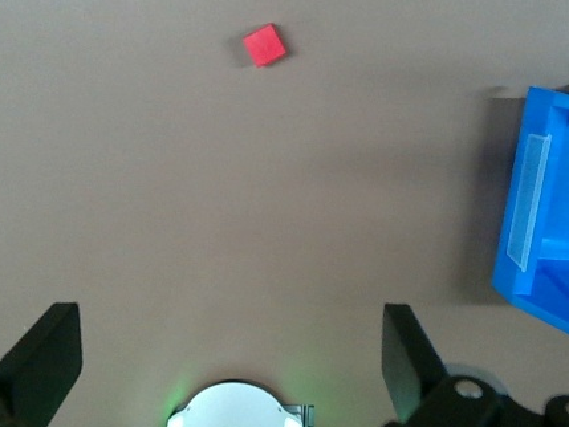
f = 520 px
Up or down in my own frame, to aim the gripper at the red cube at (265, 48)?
up
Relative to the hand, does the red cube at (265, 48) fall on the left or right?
right
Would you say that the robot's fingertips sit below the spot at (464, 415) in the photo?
no
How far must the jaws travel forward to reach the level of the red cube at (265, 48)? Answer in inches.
approx. 15.5 in
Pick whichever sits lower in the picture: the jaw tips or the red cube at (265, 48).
the jaw tips
